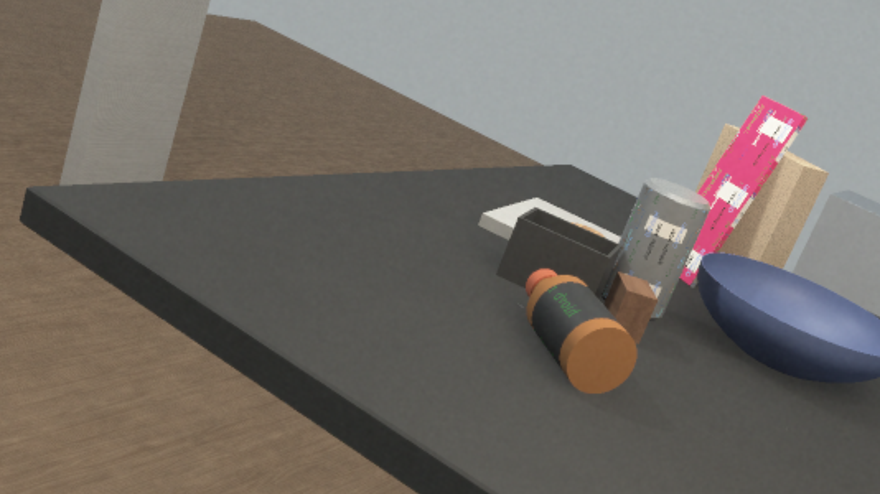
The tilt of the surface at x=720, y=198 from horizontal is 76°.
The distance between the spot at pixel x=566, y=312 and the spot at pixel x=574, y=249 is 149 mm.
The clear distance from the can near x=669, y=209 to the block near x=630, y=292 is 18 mm.
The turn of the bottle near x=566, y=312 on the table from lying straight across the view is 75°.
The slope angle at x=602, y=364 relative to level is 90°.
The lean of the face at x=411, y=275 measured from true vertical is 90°.
